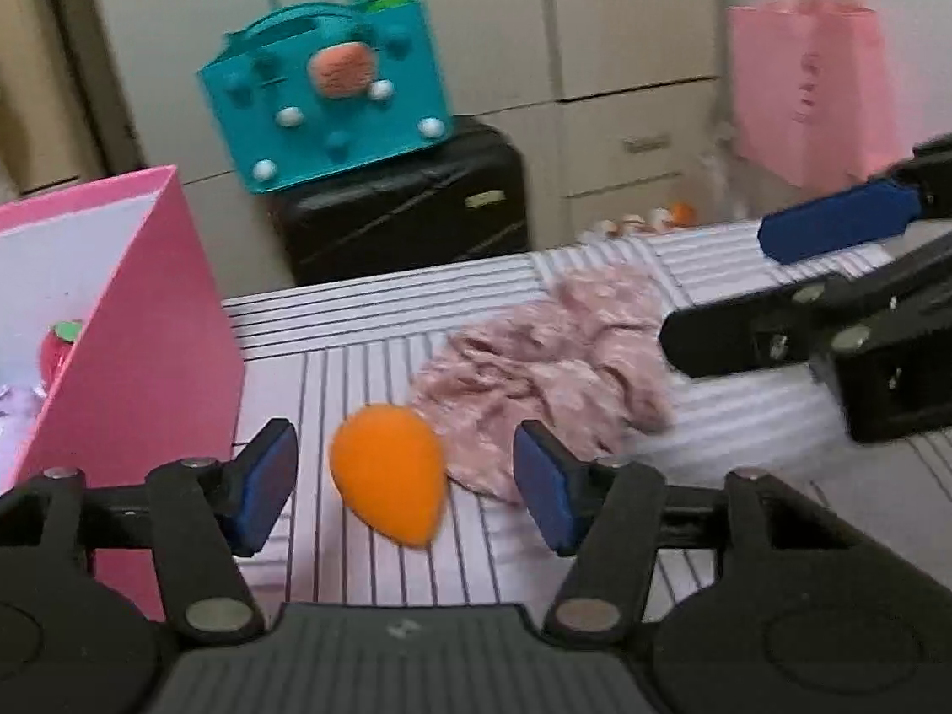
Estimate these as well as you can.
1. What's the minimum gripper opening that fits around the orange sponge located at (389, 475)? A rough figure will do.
5 cm
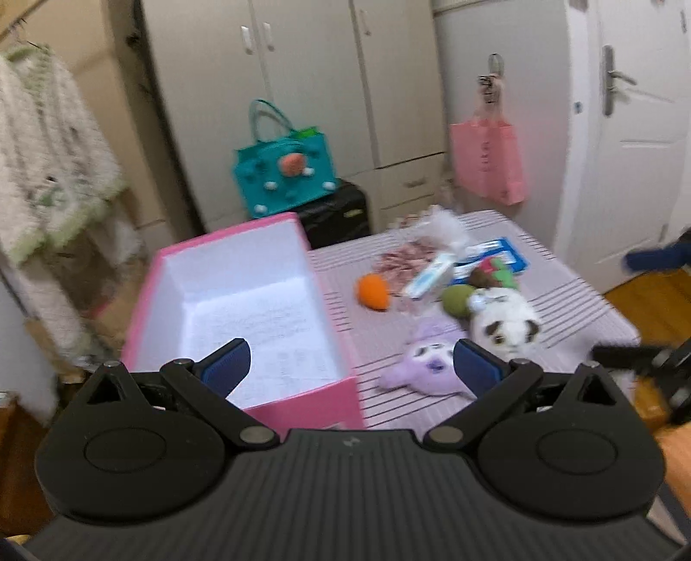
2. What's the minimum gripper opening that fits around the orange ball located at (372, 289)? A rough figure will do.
4 cm
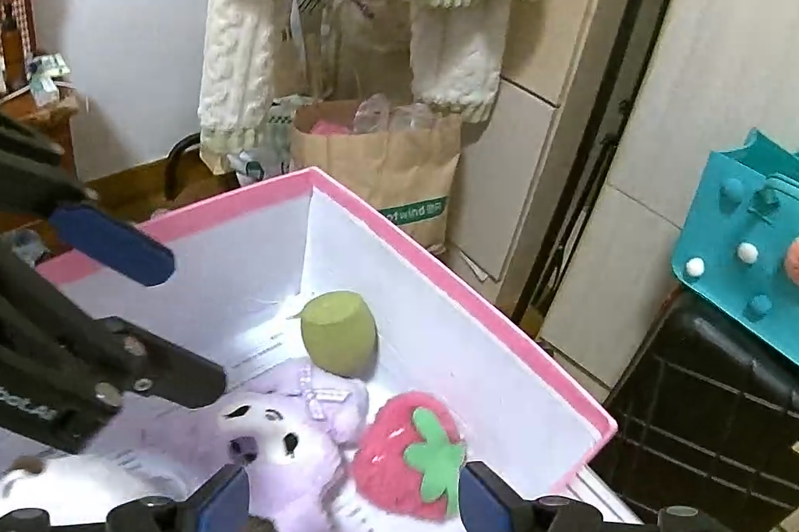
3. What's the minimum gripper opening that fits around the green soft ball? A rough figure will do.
4 cm
